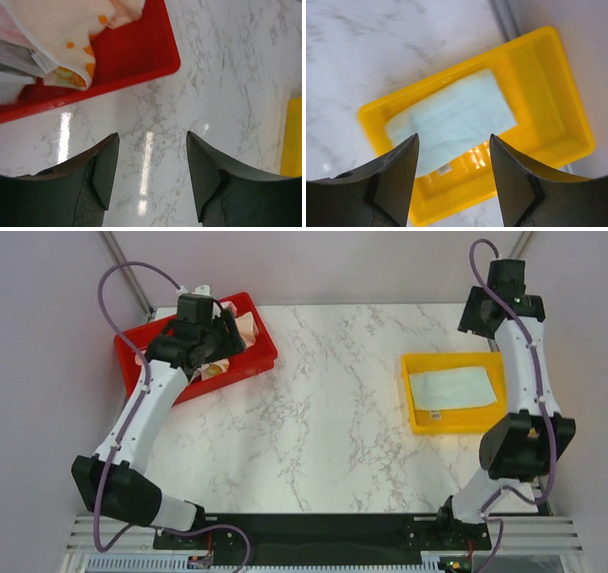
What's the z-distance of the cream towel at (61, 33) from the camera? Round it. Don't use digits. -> Twenty-seven centimetres.
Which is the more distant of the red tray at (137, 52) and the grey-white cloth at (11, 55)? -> The red tray.
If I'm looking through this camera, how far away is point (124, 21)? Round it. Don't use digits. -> Thirty-six centimetres.
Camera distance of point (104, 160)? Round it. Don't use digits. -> Eleven centimetres.
